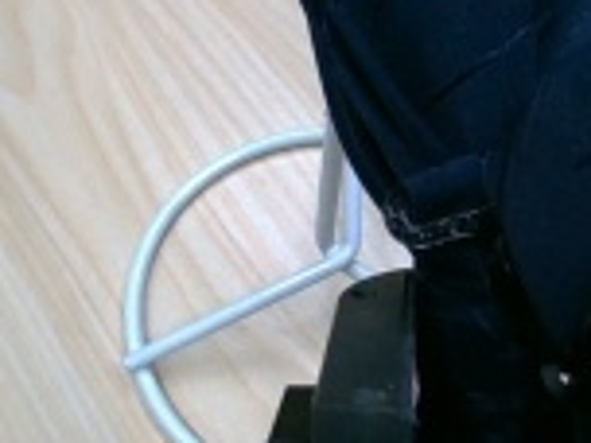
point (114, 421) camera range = 10.0 in
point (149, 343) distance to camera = 10.5 in
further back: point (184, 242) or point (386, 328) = point (184, 242)
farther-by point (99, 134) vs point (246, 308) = 2.1 in
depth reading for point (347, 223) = 10.2 in
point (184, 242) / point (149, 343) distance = 1.5 in
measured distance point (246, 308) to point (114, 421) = 2.0 in
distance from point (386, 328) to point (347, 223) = 6.7 in
